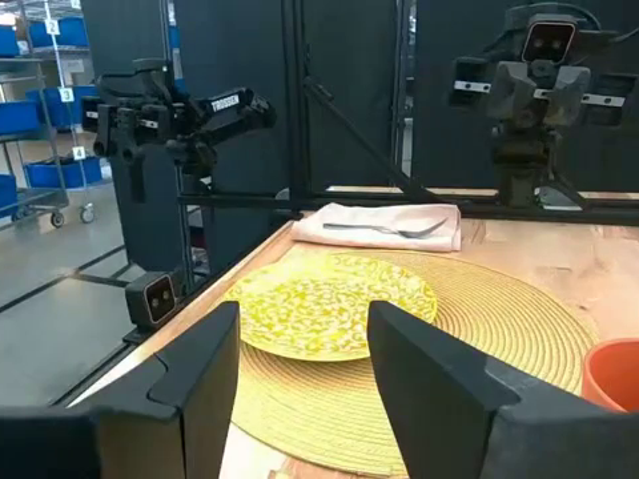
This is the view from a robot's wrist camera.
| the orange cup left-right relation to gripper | right |
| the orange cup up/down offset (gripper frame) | 0.08 m down |
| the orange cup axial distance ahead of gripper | 0.08 m |
